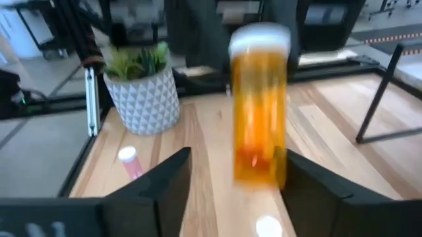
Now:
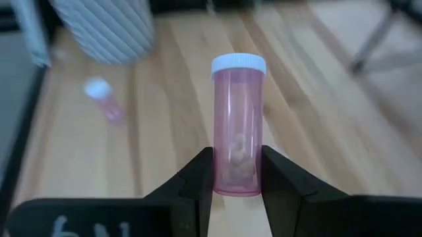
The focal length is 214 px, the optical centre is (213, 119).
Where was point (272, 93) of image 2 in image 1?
hidden
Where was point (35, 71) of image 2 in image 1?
[87, 139]
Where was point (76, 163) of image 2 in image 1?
hidden
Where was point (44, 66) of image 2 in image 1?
[92, 135]
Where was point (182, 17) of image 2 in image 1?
[204, 97]
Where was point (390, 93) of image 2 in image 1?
[400, 162]
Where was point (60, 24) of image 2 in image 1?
[114, 106]
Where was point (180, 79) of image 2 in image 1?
[196, 148]
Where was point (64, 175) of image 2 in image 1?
hidden
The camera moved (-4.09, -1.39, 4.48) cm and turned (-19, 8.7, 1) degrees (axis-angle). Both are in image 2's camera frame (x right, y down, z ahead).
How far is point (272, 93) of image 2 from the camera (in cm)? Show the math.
Same point in image 1: hidden, so can't triangulate
Depth by eye ≈ 33.7 cm
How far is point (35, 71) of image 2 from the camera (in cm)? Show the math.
Same point in image 1: (87, 139)
Lens distortion: small
Corrected for the turn = (87, 139) rotated by (19, -8.7, -1) degrees = (34, 68)
Parallax in y = 68 − 71 = -3 px, too small to triangulate
Depth by eye ≈ 35.5 cm
